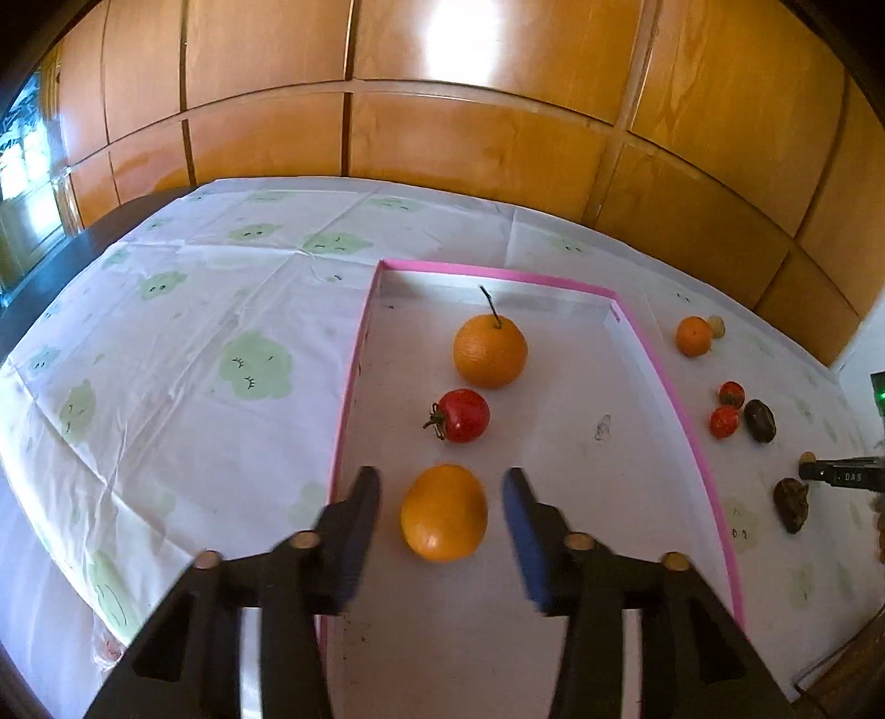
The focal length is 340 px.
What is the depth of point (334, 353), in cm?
19.9
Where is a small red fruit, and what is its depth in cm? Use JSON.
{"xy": [729, 390], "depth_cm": 21.7}
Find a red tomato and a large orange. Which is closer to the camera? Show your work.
Red tomato: pixel (459, 418), depth ≈ 15.2 cm
Large orange: pixel (443, 515), depth ≈ 11.1 cm
Compare the depths: 11.1 < 15.2
Closer to the camera: large orange
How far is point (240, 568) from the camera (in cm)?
6.2
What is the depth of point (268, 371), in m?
0.184
